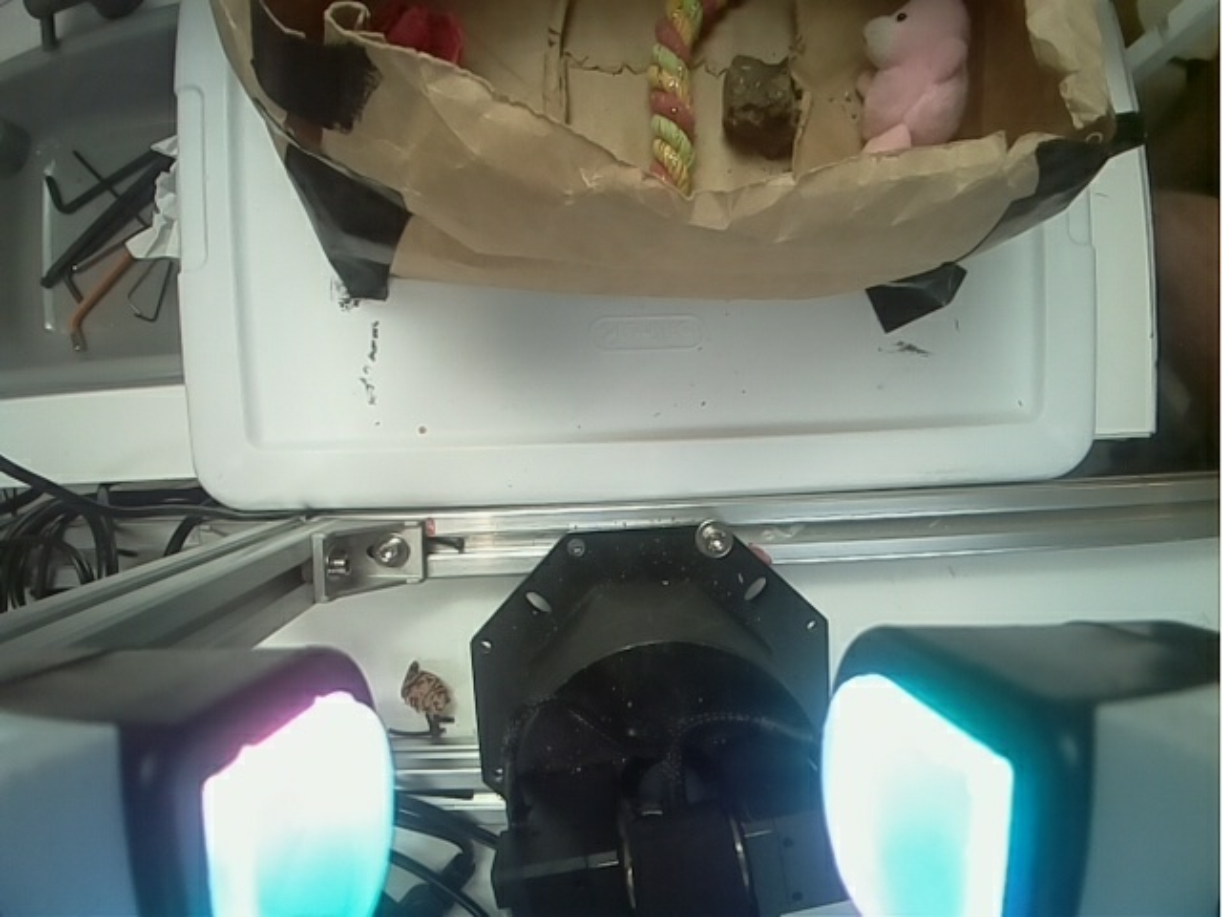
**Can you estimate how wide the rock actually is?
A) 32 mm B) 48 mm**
A)

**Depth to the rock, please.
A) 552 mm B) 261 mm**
B)

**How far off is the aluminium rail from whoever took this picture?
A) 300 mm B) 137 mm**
A)

